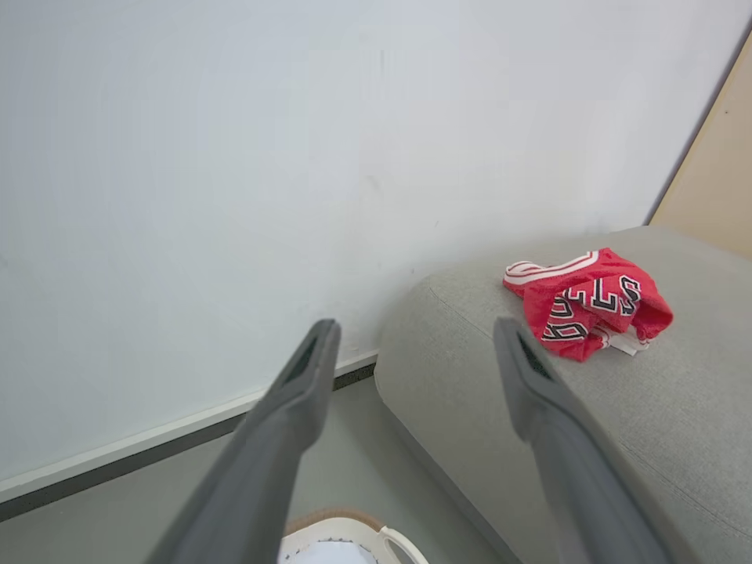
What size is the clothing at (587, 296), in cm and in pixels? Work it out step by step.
Physical size ≈ 11.8 cm
Endpoints: (579, 257), (598, 348)
Size in the image = √((598 - 579)² + (348 - 257)²) = 93 px
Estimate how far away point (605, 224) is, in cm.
127.2
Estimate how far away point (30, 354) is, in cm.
39.8
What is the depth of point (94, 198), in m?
0.367
